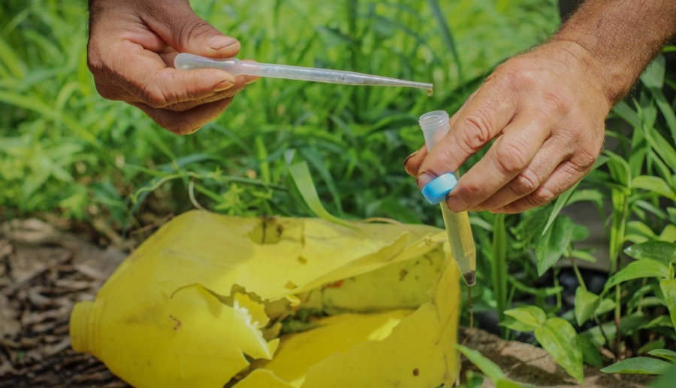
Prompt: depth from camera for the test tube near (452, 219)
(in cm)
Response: That's 64.1 centimeters.

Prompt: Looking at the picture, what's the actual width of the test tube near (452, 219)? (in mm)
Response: Best guess: 16 millimeters.

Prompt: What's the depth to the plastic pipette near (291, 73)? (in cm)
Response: Roughly 66.9 centimeters from the viewpoint.

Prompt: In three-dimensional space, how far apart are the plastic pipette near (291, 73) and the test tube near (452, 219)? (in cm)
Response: Around 13.5 centimeters, point to point.

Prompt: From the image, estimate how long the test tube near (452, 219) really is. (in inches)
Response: It's 4.2 inches long.

